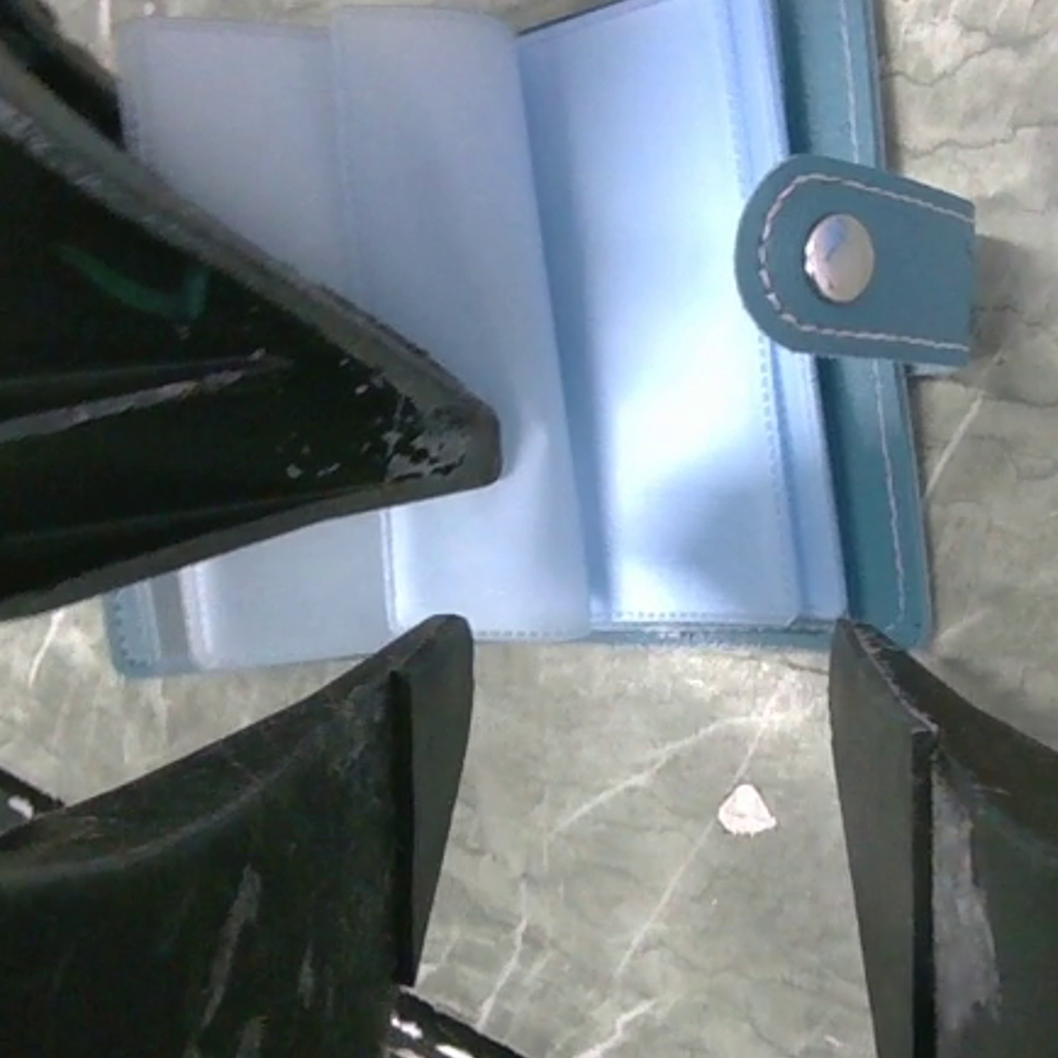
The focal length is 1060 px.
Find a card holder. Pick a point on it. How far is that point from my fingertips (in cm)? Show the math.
Where the fingertips would meet: pixel (648, 650), depth ≈ 14.9 cm
Card holder: pixel (566, 157), depth ≈ 16.6 cm
Ahead = object depth − fingertip depth = 16.6 − 14.9 = 1.7 cm
Right of the fingertips ≈ -1.4 cm
Down from the fingertips ≈ -7.5 cm
Distance = √(ahead² + right² + down²) = √(1.7² + (-1.4)² + (-7.5)²) = 7.8 cm
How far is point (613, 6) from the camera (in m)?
0.159
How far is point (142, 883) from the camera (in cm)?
6.2
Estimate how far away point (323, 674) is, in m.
0.227
